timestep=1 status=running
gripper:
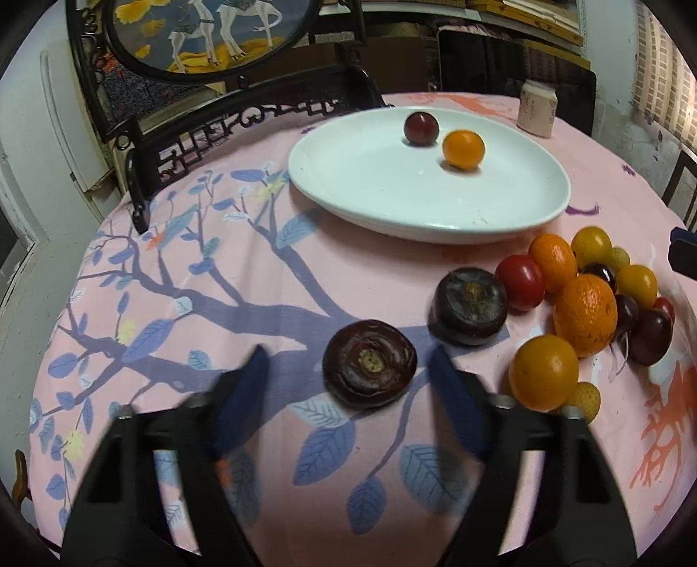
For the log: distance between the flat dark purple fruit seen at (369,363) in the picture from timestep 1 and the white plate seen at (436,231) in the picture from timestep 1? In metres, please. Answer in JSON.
{"result_m": 0.07}
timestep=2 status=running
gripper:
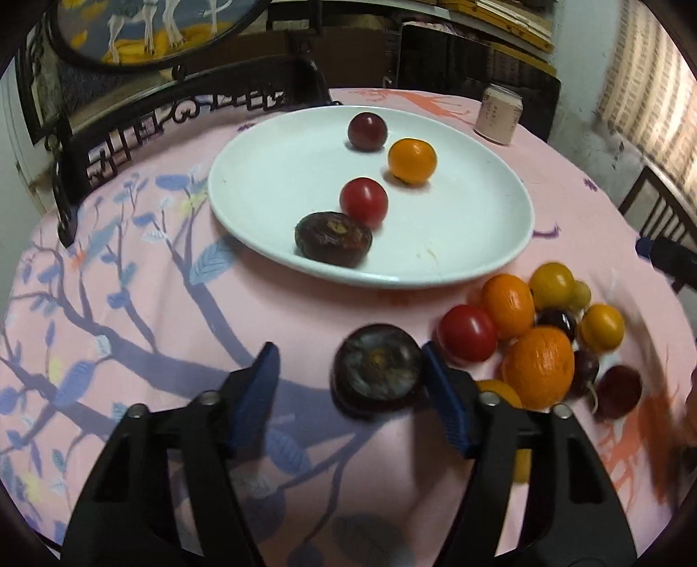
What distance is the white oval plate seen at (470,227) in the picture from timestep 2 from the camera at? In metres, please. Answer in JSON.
{"result_m": 0.19}
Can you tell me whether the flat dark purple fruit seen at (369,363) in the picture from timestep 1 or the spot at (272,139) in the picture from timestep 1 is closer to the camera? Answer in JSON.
{"result": "flat dark purple fruit seen at (369,363) in the picture from timestep 1"}
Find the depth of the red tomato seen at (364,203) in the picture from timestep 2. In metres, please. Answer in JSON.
{"result_m": 0.16}
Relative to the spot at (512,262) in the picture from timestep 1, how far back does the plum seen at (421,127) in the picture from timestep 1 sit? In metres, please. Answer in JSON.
{"result_m": 0.12}
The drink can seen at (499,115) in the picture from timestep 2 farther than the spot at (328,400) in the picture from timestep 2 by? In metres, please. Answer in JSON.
{"result_m": 0.18}
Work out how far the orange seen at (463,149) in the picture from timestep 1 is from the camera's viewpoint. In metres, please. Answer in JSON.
{"result_m": 0.20}
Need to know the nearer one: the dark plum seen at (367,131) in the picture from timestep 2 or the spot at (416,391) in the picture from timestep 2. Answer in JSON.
{"result": "spot at (416,391) in the picture from timestep 2"}
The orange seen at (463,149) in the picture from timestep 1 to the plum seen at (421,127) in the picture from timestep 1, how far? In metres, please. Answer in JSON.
{"result_m": 0.07}
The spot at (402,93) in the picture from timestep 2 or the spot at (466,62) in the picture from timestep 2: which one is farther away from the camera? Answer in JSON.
{"result": "spot at (466,62) in the picture from timestep 2"}
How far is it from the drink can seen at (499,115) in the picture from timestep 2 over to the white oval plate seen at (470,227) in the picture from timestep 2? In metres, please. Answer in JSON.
{"result_m": 0.27}
